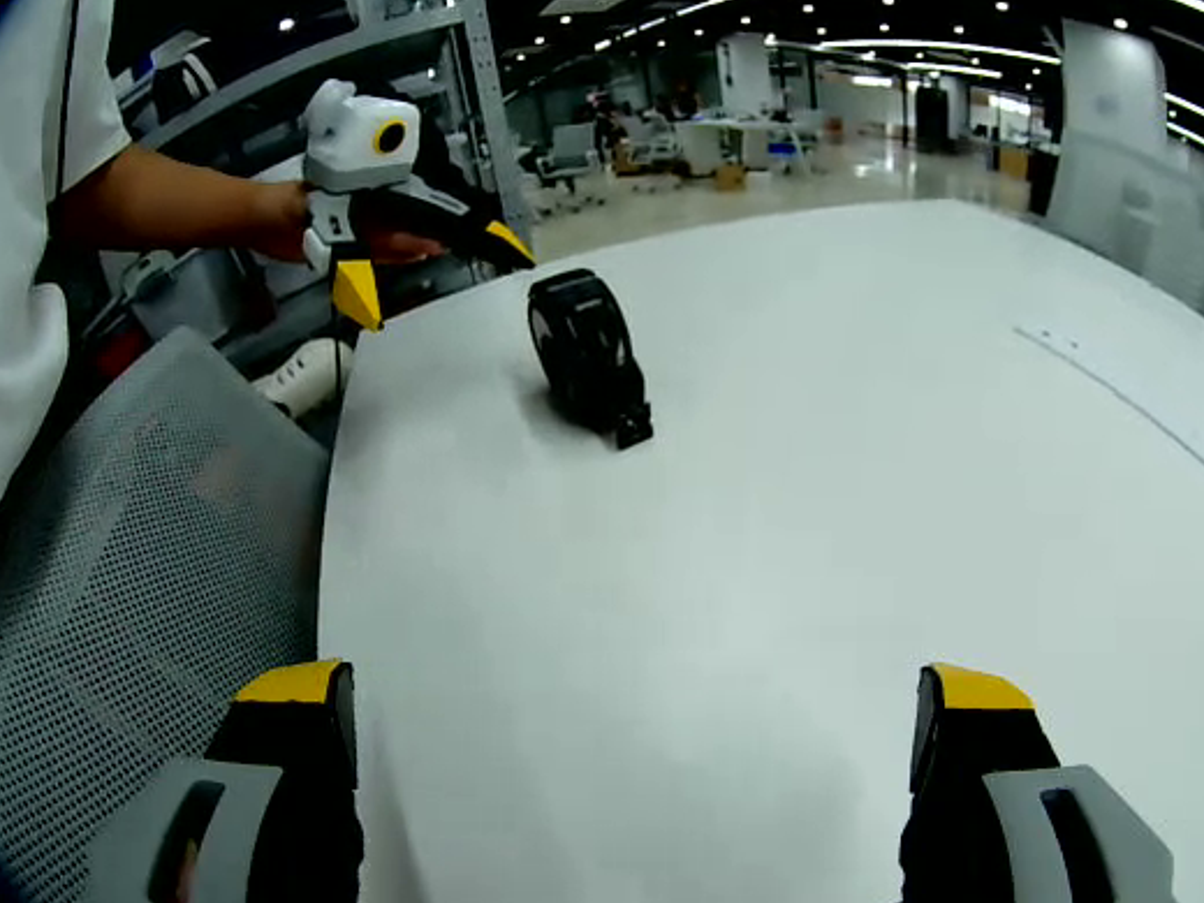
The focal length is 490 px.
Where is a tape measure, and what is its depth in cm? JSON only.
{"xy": [586, 350], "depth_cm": 27.7}
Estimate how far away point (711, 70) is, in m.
4.849
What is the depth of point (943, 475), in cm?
22.8
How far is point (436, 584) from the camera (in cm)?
22.0
